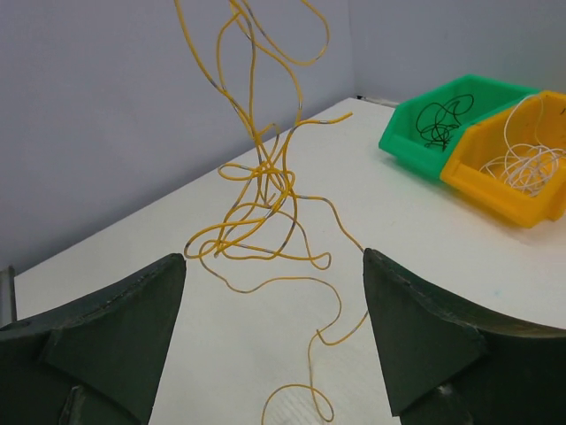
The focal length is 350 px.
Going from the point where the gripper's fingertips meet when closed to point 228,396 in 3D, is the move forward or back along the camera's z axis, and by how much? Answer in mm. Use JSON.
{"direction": "forward", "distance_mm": 158}

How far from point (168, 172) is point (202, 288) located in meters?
0.278

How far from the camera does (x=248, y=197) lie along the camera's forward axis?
0.542 meters

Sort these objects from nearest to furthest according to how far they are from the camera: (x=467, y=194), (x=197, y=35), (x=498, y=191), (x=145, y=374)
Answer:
(x=145, y=374) < (x=498, y=191) < (x=467, y=194) < (x=197, y=35)

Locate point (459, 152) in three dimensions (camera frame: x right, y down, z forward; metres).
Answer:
(0.212, -0.076, 0.422)

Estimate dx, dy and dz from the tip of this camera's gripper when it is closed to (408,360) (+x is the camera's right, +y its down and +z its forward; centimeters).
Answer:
(4.0, 2.1, -5.2)

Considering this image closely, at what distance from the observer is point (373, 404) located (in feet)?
0.913

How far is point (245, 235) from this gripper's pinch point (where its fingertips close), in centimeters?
32.3

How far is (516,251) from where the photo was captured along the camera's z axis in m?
0.363

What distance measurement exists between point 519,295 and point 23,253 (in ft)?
2.150

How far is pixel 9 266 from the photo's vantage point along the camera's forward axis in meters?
0.523

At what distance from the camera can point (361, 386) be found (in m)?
0.291

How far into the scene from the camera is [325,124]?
68.6 centimetres

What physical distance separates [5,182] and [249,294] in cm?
38.5

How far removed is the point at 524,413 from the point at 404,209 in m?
0.413

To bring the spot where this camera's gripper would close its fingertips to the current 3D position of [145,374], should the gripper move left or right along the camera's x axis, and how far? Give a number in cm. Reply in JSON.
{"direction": "left", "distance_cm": 3.8}

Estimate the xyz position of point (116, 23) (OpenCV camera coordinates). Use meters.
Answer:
(-0.235, -0.267, 0.482)

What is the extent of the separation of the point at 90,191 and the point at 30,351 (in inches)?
22.06

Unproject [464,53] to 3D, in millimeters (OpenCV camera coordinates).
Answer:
(296, -265, 568)

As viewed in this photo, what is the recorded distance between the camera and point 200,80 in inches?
22.90

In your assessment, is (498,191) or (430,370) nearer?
(430,370)

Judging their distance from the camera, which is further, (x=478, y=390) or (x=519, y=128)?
(x=519, y=128)

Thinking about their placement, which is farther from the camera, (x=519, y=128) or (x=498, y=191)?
(x=519, y=128)

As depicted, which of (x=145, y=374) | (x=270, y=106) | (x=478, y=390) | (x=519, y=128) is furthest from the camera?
(x=270, y=106)

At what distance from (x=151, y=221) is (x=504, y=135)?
0.505 m

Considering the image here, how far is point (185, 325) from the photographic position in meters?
0.377

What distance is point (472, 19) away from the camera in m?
0.532
